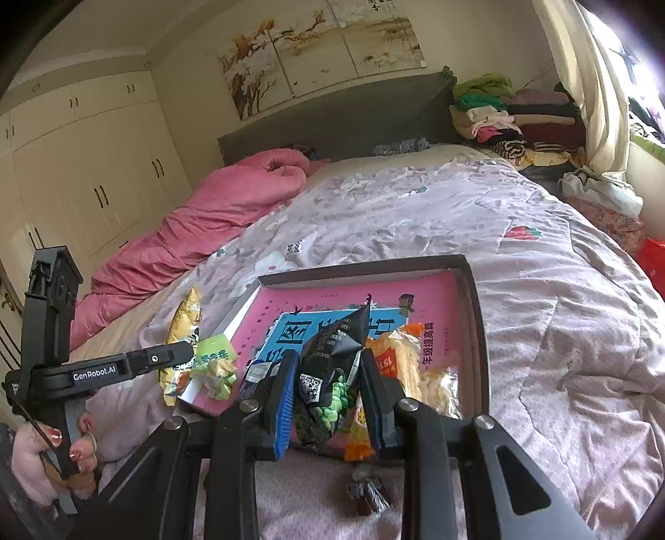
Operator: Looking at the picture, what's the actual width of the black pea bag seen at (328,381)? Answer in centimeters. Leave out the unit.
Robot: 2.5
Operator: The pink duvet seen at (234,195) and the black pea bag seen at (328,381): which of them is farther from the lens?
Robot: pink duvet
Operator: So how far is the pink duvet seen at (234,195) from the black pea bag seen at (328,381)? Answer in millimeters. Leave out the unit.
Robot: 804
